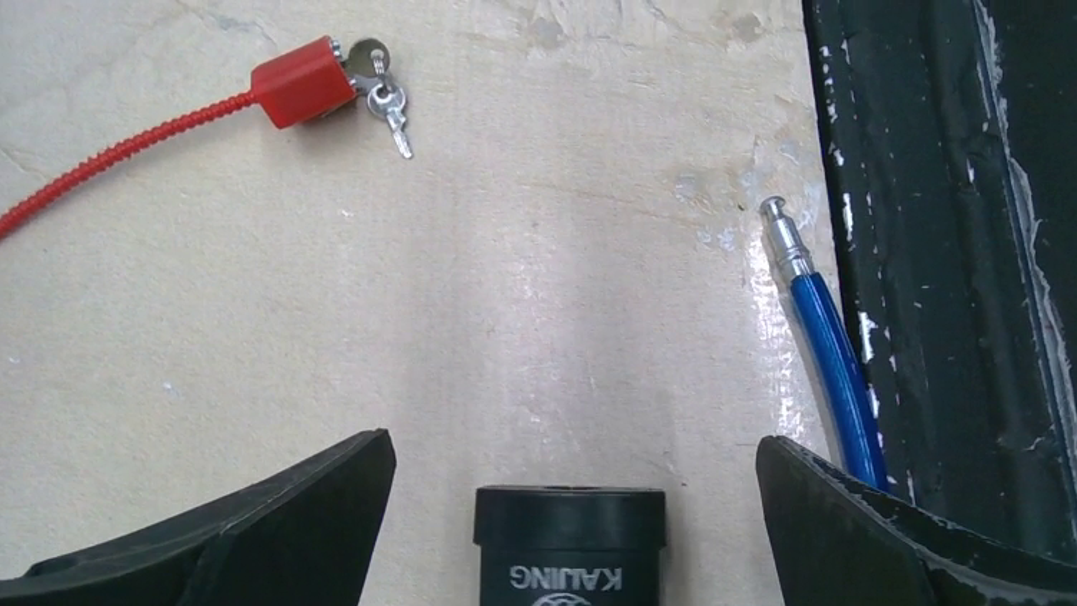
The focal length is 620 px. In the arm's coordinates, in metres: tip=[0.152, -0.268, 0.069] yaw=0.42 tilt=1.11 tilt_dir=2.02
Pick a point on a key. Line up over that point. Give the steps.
Key: at (387, 99)
Where the gripper would land: (589, 469)
Error right in the image ≈ -0.079 m
Error up in the image ≈ 0.139 m
Image right, in the arm's axes = (cos(yaw), sin(yaw)) = (cos(0.42), sin(0.42)) = (0.913, 0.408)
Image up, in the arm's axes = (-sin(yaw), cos(yaw)) = (-0.408, 0.913)
Move = error right × image right + error up × image up = -0.079 × (0.913, 0.408) + 0.139 × (-0.408, 0.913) = (-0.129, 0.095) m
New position = tip + move = (0.152, -0.268) + (-0.129, 0.095) = (0.023, -0.173) m
Length of the move = √((-0.129)² + 0.095²) = 0.160 m
Lined up already (within 0.02 m)? 0.160 ≥ 0.02, so no
